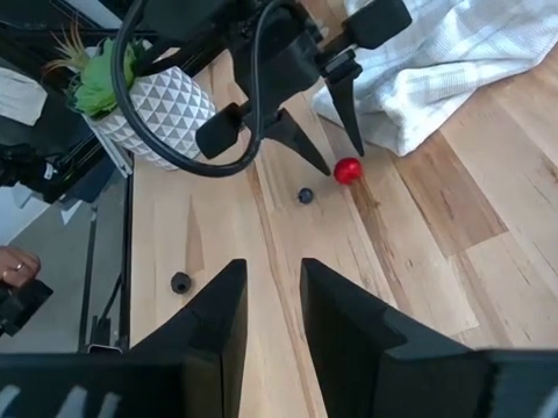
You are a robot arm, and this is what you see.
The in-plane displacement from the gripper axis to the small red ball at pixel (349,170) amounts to 85 mm to the right and 30 mm down.
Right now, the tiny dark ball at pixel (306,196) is 267 mm from the gripper tips.
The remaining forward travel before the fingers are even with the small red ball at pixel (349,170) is 234 mm.
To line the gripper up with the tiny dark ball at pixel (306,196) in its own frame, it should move 51 mm to the right and 63 mm down.
